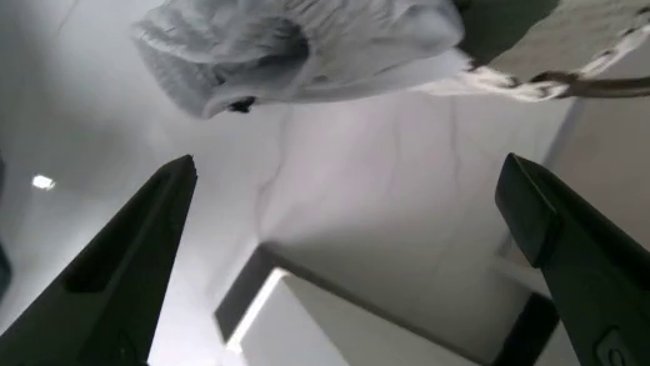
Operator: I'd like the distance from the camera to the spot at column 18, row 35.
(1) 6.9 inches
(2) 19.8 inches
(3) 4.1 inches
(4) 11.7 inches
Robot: (2) 19.8 inches
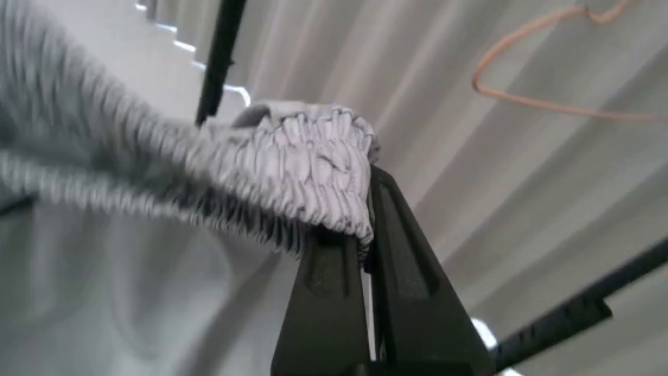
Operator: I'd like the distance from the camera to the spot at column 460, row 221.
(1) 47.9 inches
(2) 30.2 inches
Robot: (1) 47.9 inches
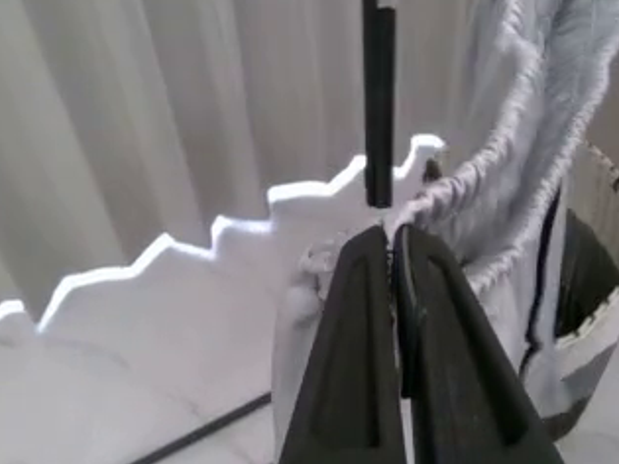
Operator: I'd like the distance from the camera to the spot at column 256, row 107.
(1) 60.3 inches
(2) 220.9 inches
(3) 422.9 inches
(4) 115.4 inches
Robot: (1) 60.3 inches
